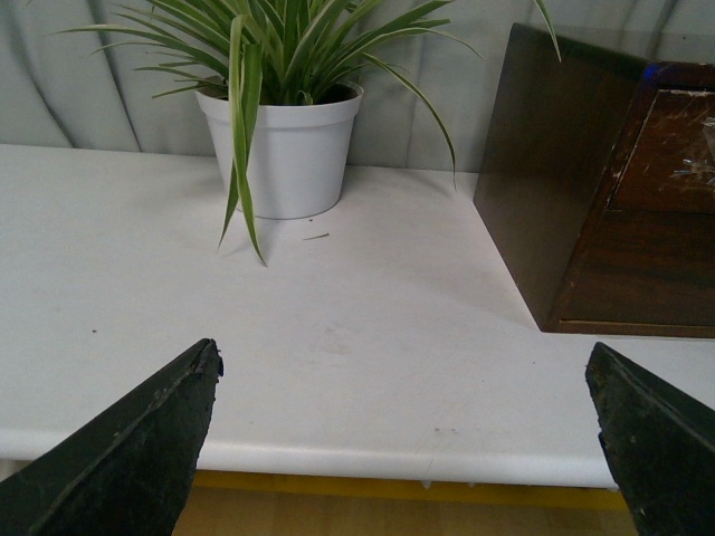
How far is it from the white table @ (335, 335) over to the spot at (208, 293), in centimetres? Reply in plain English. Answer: Measured in 3D, the distance from the white table @ (335, 335) to the spot at (208, 293) is 12.4 cm.
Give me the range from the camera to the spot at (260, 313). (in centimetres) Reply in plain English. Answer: From the viewpoint of this photo, the spot at (260, 313) is 37.2 cm away.
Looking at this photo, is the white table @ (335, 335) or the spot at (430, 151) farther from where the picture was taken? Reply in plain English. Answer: Between the white table @ (335, 335) and the spot at (430, 151), the more distant from the lens is the spot at (430, 151).
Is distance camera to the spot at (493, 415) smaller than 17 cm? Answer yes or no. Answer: No.
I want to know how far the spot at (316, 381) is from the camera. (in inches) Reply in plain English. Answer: The spot at (316, 381) lies at roughly 12.3 in from the camera.
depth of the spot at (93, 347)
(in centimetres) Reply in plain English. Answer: The spot at (93, 347) is at a depth of 33.1 cm.
